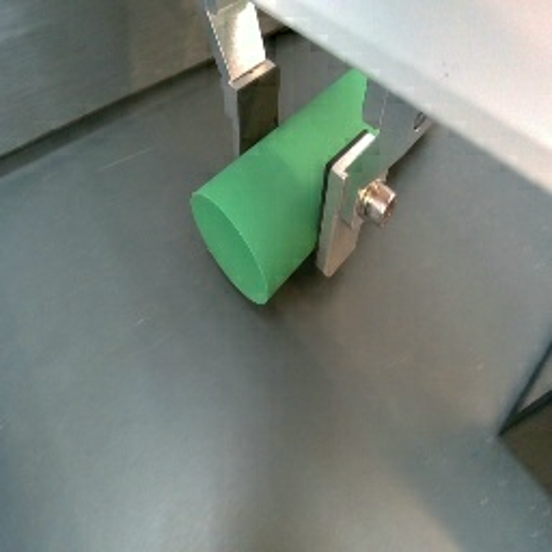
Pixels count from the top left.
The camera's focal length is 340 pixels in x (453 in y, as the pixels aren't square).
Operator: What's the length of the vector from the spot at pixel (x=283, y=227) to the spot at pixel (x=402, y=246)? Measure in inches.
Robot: 2.6 inches
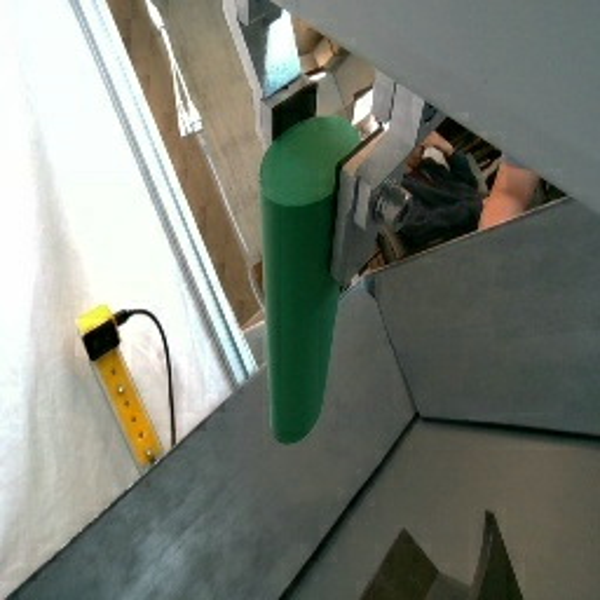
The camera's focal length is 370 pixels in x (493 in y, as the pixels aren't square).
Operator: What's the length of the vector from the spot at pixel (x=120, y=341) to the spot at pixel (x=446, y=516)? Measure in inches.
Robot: 18.9 inches
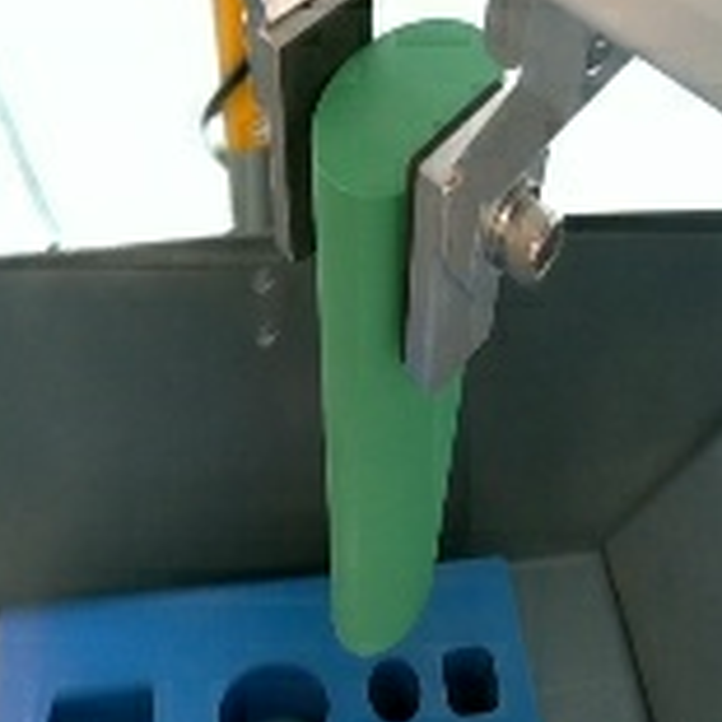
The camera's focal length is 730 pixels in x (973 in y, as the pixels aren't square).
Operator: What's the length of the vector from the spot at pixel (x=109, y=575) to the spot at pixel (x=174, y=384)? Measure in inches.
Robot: 3.6 inches
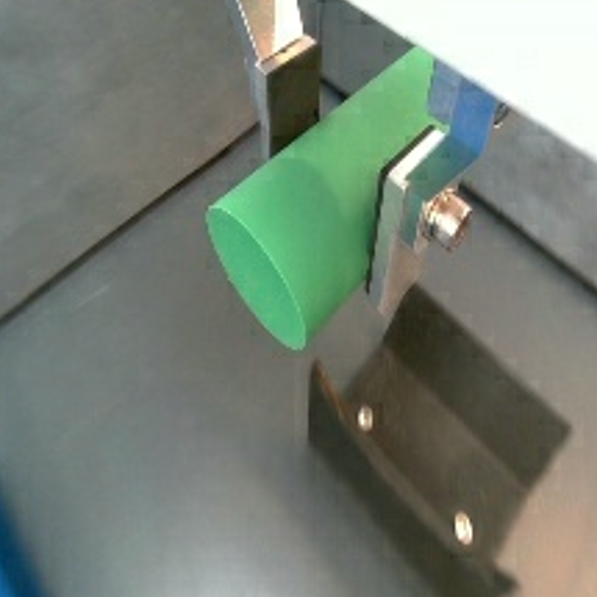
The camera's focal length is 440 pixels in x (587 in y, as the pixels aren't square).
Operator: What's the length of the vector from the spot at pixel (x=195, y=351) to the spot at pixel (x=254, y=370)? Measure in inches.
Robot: 1.8 inches
